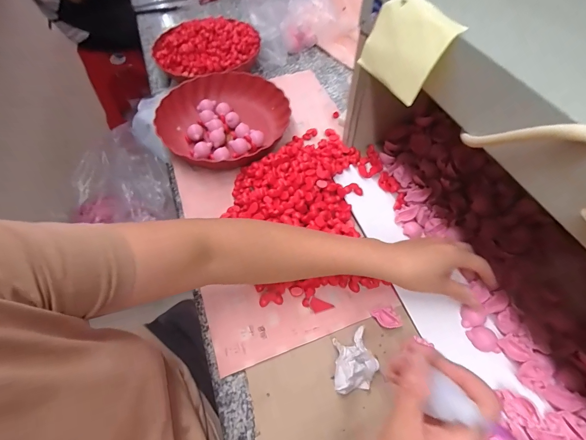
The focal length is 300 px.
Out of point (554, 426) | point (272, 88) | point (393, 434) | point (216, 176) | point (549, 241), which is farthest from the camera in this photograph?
point (272, 88)

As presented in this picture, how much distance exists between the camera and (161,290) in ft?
0.977

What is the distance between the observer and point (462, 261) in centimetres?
33.5

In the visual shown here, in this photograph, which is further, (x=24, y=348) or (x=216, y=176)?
(x=216, y=176)

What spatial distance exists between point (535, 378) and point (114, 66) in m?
1.732

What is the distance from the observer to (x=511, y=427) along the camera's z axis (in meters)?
0.307

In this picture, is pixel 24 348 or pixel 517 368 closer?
pixel 24 348

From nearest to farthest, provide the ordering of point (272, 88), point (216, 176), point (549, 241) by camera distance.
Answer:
point (549, 241) → point (216, 176) → point (272, 88)

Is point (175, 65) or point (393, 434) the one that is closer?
point (393, 434)

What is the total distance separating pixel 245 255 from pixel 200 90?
1.428 ft

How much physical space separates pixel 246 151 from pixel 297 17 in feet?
1.189

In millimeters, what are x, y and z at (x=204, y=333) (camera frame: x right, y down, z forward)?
(-116, 149, 388)

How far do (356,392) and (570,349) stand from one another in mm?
249

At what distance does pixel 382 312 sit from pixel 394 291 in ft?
0.124

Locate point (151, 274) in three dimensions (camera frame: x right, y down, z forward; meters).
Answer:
(-0.134, 0.052, 0.282)

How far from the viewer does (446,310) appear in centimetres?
38.4

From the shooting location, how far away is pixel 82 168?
4.245 feet

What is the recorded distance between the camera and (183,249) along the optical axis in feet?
0.973

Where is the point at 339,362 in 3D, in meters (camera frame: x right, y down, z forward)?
(0.055, 0.166, 0.346)

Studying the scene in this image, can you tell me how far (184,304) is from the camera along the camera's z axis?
0.565m

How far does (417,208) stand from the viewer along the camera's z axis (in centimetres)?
43.7

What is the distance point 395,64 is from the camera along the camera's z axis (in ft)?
0.964

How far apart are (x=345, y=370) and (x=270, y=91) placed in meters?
0.512
